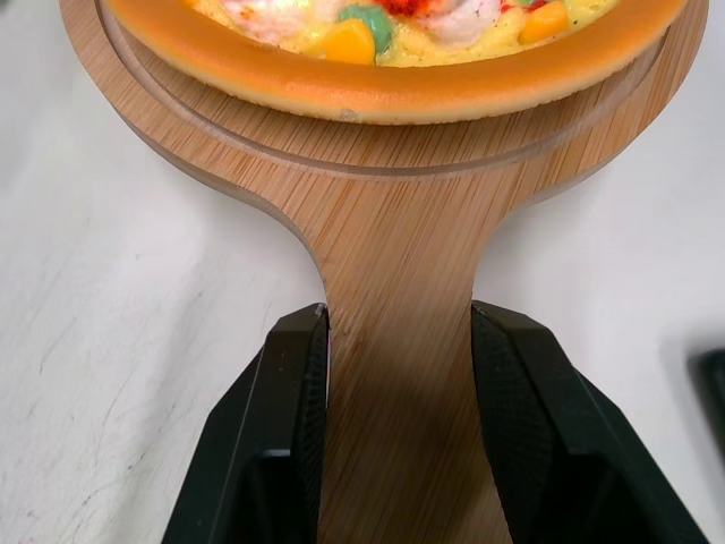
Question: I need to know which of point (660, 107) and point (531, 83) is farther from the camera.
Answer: point (660, 107)

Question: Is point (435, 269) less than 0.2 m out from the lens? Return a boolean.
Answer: True

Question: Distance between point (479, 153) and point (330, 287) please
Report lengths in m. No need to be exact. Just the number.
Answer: 0.05

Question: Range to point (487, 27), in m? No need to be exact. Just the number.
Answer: 0.11

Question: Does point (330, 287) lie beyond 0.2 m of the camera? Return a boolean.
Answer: False

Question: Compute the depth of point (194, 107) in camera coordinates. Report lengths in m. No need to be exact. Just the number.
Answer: 0.11

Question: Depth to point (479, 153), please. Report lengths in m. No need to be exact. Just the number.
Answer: 0.11

